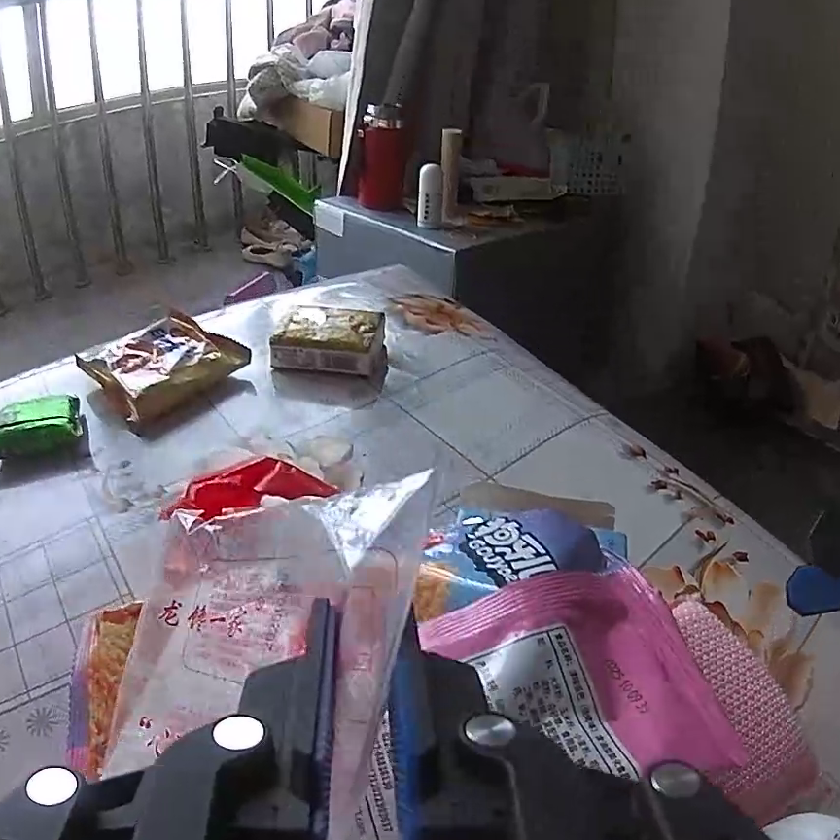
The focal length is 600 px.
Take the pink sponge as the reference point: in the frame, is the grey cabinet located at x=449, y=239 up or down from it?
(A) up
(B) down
A
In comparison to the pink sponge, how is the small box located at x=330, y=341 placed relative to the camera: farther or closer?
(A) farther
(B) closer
A
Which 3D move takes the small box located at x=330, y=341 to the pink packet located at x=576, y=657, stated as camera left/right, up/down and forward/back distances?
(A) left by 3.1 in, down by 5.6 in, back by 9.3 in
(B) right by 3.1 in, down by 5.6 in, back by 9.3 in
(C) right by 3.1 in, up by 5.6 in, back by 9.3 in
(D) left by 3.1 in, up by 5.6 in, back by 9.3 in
B
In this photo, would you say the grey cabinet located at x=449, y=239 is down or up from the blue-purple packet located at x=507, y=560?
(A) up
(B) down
A
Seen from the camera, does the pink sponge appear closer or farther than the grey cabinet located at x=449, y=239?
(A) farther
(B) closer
B
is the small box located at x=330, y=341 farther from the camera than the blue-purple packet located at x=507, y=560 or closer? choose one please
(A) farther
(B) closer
A
